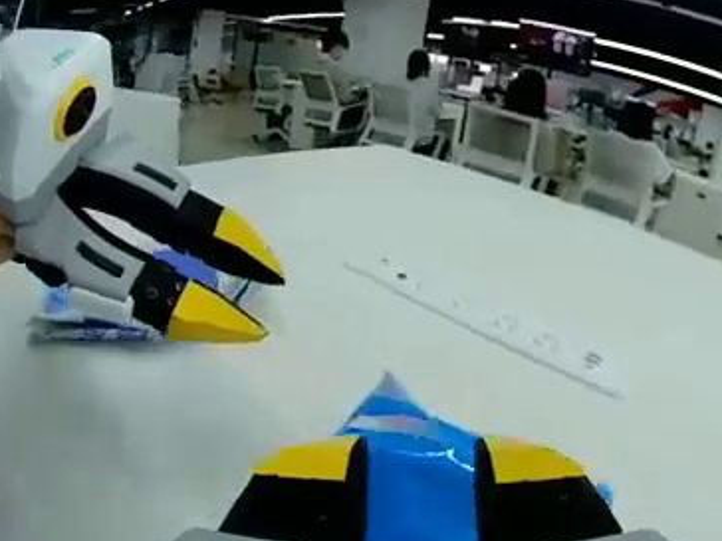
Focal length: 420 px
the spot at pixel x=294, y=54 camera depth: 480.4 cm.
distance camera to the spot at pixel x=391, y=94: 299.2 cm.
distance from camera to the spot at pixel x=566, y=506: 7.0 cm.
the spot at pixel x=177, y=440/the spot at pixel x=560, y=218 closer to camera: The spot at pixel x=177, y=440.
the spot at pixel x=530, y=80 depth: 218.1 cm.
